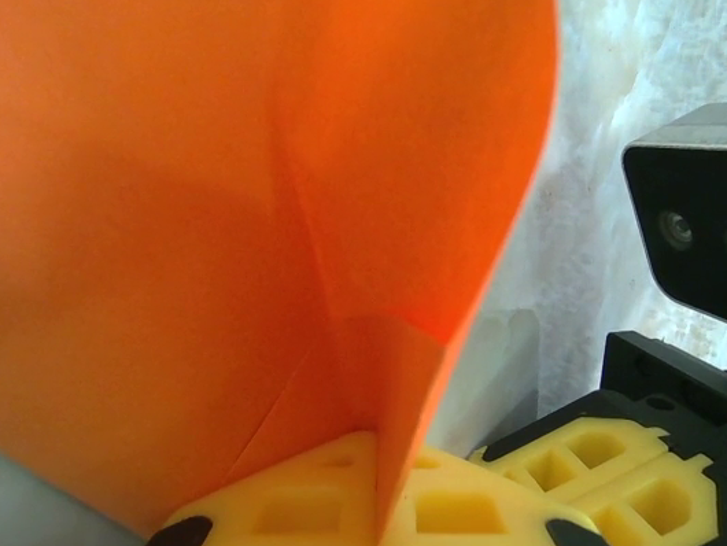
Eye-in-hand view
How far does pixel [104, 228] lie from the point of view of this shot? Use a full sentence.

The estimated depth of pixel [104, 228] from the camera is 0.059 m.

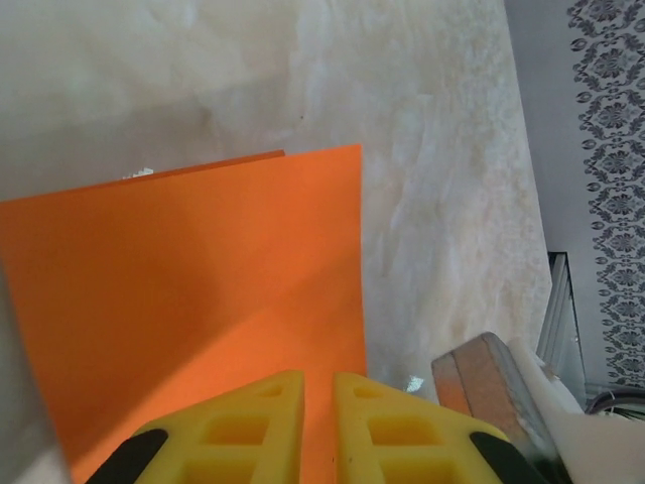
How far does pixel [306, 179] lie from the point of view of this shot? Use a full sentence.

The estimated depth of pixel [306, 179] from the camera is 0.152 m.

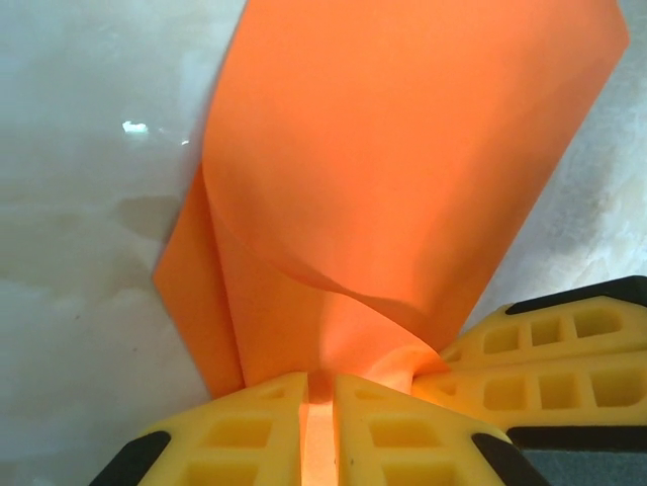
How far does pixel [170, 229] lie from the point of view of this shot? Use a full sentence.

The estimated depth of pixel [170, 229] from the camera is 0.067 m.

